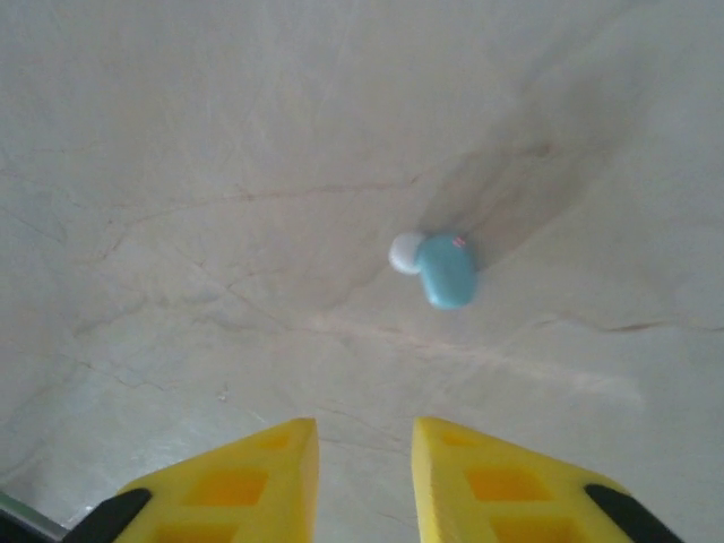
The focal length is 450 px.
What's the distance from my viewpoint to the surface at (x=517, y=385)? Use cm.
~14 cm.
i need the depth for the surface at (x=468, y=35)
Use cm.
~11 cm.
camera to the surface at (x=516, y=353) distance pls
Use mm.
~136 mm.
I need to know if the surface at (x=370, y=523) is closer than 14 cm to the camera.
No.
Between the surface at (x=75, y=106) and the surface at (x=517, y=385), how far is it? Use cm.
~20 cm.
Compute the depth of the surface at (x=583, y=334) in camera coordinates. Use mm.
~126 mm.
